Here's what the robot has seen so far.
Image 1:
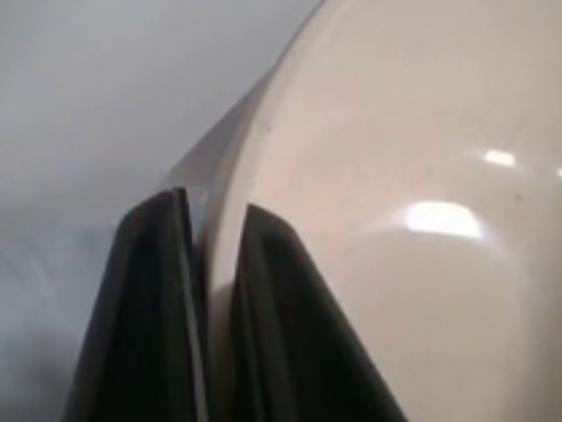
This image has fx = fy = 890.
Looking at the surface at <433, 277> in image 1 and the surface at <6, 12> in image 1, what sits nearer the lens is the surface at <433, 277> in image 1.
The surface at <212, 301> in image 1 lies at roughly 10.4 cm from the camera.
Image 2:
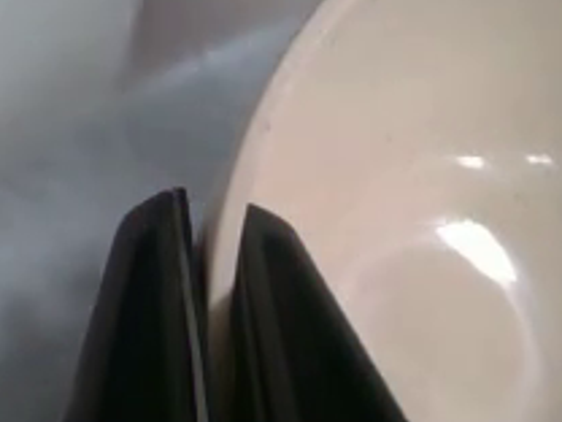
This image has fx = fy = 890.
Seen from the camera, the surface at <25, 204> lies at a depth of 71.5 cm.
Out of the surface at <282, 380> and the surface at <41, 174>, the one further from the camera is the surface at <41, 174>.
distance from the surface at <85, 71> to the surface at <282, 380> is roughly 47.8 cm
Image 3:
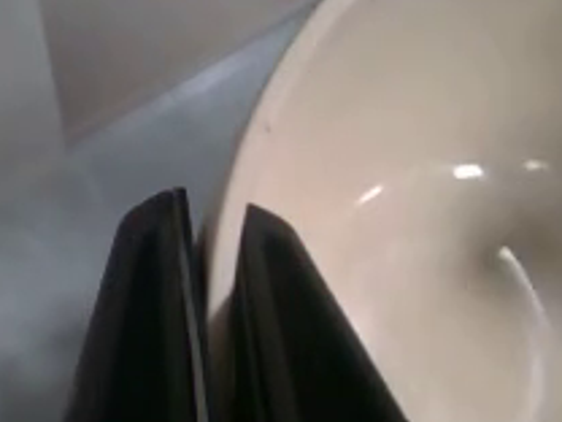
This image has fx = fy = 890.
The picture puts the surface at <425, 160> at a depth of 17.7 cm.
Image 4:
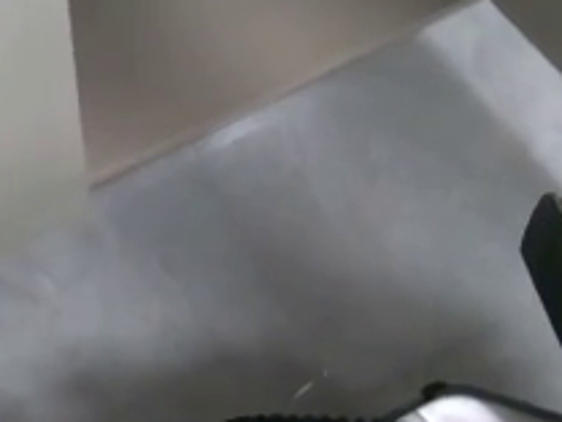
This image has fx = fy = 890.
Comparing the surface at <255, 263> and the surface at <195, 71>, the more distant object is the surface at <255, 263>.
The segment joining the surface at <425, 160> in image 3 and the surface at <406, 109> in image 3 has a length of 1.4 cm.
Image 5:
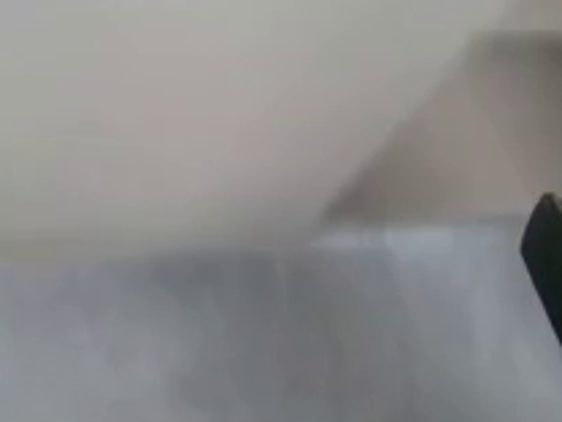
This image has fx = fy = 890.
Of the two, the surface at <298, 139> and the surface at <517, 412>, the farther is the surface at <517, 412>.
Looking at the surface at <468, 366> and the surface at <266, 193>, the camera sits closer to the surface at <266, 193>.
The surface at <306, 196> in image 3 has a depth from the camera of 16.0 cm.
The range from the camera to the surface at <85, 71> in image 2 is 54.0 cm.
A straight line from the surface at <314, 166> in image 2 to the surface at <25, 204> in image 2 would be 60.1 cm long.
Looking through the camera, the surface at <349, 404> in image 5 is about 78.0 cm away.
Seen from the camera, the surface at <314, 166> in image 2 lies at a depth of 15.6 cm.
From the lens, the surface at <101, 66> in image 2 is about 55.3 cm away.
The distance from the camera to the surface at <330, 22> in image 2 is 12.7 cm.
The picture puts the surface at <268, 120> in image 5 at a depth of 46.9 cm.
